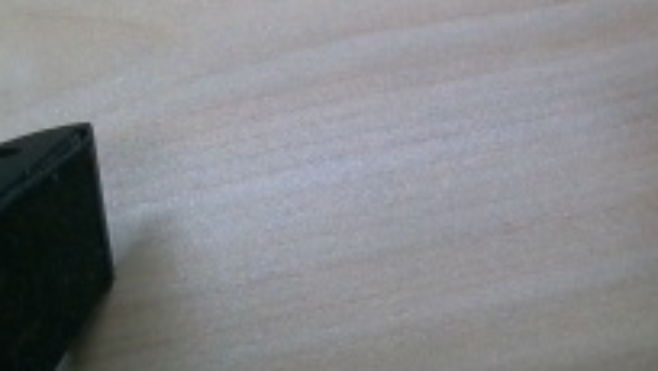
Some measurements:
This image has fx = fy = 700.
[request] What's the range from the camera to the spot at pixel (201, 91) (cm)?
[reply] 11.0 cm.
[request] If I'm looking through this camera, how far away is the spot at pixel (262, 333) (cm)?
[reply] 9.6 cm.
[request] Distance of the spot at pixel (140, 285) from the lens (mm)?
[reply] 99 mm.
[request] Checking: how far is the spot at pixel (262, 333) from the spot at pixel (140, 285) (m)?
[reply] 0.018 m.
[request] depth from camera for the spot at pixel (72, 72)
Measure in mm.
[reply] 113 mm.
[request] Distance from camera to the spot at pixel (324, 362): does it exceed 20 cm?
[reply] No.
